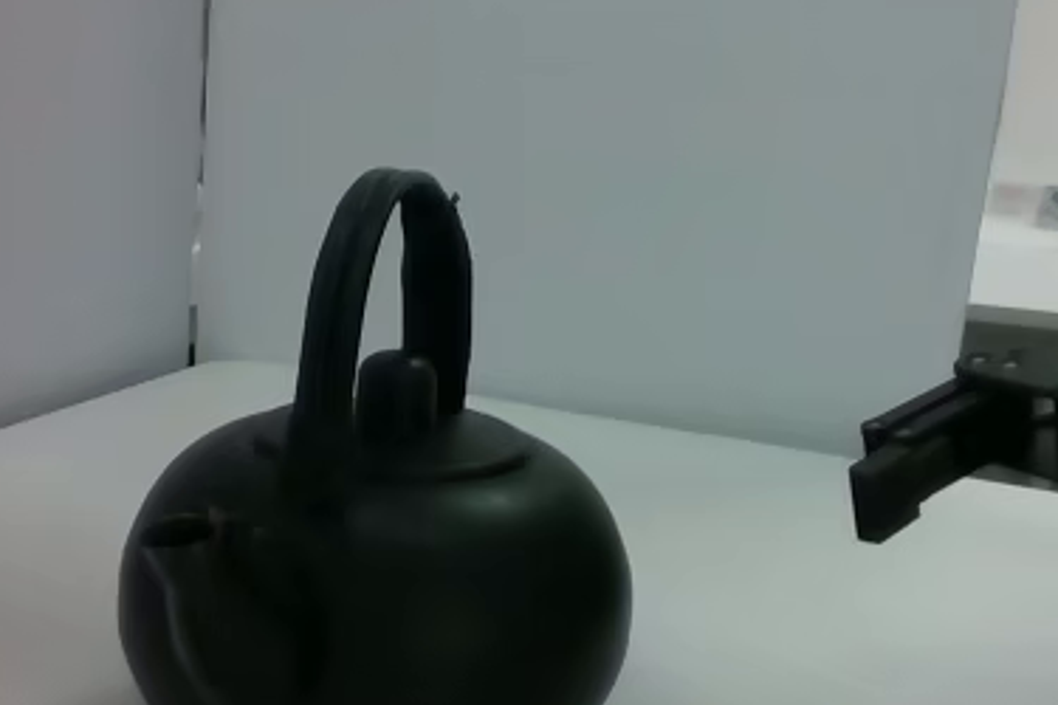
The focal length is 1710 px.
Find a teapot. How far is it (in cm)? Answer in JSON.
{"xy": [376, 587], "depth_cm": 39.4}
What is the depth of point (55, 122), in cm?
77.0
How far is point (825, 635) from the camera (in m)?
0.58
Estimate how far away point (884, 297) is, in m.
0.82
